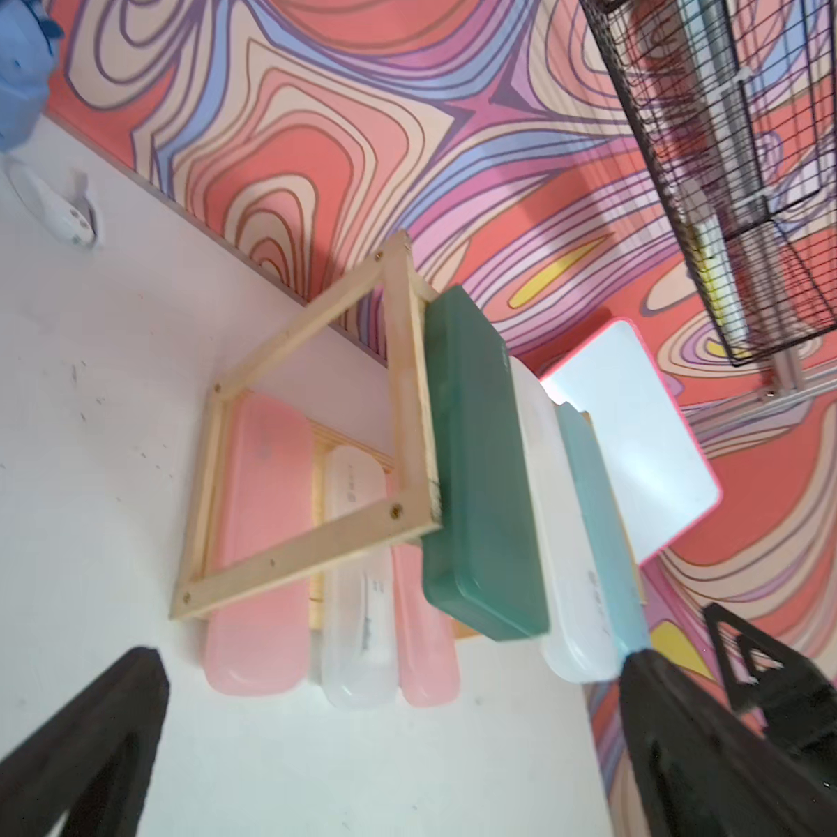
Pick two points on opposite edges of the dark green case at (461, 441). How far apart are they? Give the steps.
Physical size ~ 18.2 cm
Opposite edges: (440, 296), (491, 637)
Apparent size = sqrt((491 - 440)**2 + (637 - 296)**2) = 345 px
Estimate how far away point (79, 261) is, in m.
0.372
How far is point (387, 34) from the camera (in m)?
0.407
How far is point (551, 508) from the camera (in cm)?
31.1
